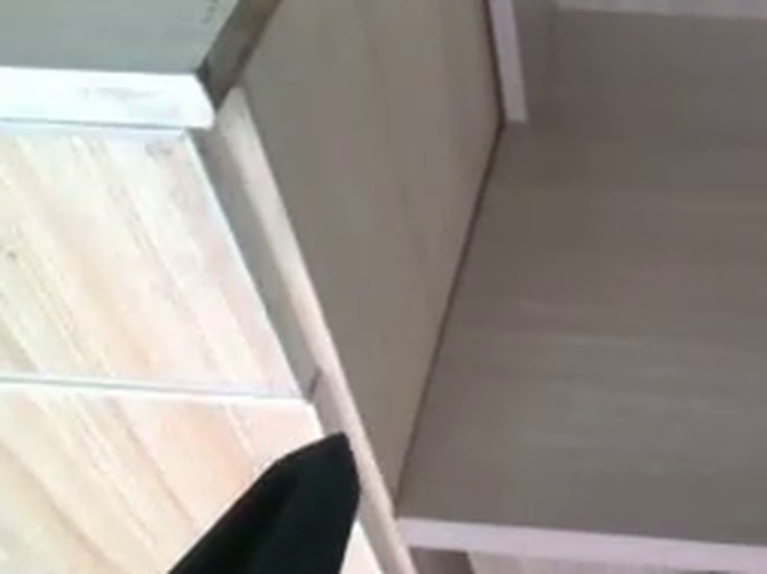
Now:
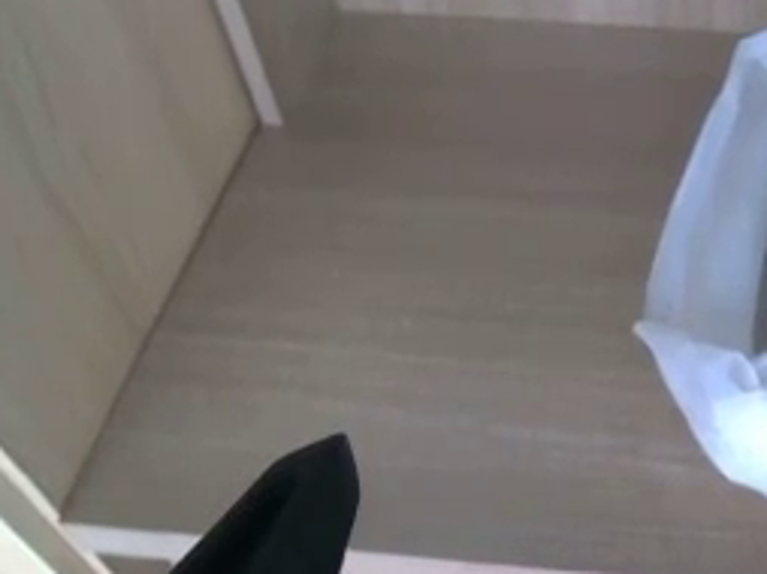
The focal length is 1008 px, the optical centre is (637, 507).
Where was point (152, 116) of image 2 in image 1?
[451, 111]
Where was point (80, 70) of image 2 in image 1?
[420, 64]
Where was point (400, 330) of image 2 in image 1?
[692, 324]
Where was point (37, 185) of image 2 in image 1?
[396, 178]
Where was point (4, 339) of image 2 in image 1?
[374, 332]
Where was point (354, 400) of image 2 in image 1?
[663, 393]
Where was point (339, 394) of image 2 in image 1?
[648, 387]
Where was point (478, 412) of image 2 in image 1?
out of view
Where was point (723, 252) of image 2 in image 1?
out of view
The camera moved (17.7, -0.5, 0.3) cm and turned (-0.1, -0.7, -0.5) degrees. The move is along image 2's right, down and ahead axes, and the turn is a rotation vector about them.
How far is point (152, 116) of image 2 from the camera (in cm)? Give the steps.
In image 1: (451, 111)
Lens distortion: small
With the camera's turn undone = (451, 111) rotated by (0.1, 0.7, 0.5) degrees = (467, 108)
Disparity in x = 467 - 152 = 315 px
Pixels from centre = 467 - 637 = -170 px
Depth = (focal length * move right - pixels from centre * move ahead) / disparity = (1008 * 17.7 - (-170) * 0.3) / 315 = (17841.6 - (-51)) / 315 = 17892.6 / 315 = 56.8 cm
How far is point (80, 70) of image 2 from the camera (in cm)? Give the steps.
In image 1: (420, 64)
Lens distortion: small
With the camera's turn undone = (420, 64) rotated by (0.1, 0.7, 0.5) degrees = (437, 61)
Disparity in x = 437 - 80 = 357 px
Pixels from centre = 437 - 637 = -200 px
Depth = (focal length * move right - pixels from centre * move ahead) / disparity = (1008 * 17.7 - (-200) * 0.3) / 357 = (17841.6 - (-60)) / 357 = 17901.6 / 357 = 50.1 cm
